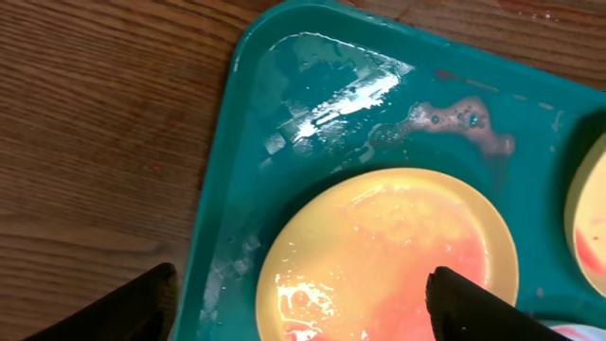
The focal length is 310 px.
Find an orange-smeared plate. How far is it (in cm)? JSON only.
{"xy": [388, 256], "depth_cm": 22.0}
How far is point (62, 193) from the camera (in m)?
0.197
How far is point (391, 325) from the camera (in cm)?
23.2
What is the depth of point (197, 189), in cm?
20.5
